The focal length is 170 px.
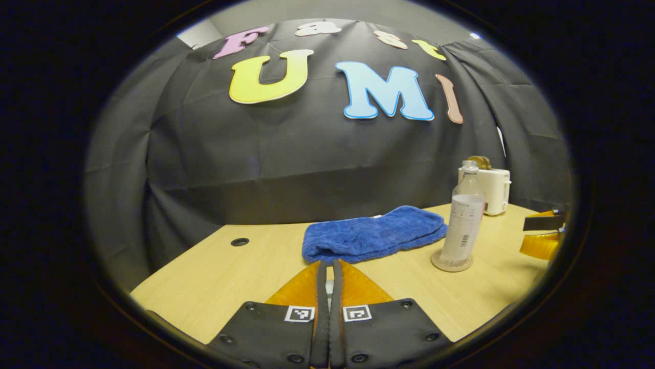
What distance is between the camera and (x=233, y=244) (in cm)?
39.5

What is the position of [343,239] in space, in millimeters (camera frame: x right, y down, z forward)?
(36, 130, 352)

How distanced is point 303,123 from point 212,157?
0.350 meters

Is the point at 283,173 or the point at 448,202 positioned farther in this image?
the point at 448,202

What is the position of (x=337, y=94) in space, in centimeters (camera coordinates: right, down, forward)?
(3.9, -38.6, 49.5)

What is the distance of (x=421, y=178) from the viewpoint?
0.565 m

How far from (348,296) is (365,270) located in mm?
225

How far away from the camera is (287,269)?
0.947ft

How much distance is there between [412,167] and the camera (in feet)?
1.819

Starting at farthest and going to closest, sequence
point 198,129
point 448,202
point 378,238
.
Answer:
point 448,202
point 198,129
point 378,238

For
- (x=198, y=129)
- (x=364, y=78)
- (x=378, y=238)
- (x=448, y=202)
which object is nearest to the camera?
(x=378, y=238)

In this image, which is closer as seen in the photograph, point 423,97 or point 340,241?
point 340,241

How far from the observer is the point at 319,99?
491 mm

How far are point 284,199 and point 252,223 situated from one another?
6.70 inches

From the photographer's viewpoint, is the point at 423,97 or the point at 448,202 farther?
the point at 448,202

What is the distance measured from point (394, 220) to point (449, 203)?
42.1 cm

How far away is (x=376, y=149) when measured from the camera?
0.535 meters

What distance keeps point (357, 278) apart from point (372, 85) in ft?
2.203

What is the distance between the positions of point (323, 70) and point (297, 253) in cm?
70.1

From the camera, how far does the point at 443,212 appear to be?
1.643ft

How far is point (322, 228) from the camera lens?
419 millimetres

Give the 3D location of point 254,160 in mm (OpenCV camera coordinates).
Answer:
(-240, -105, 493)

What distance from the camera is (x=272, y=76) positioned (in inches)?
17.92
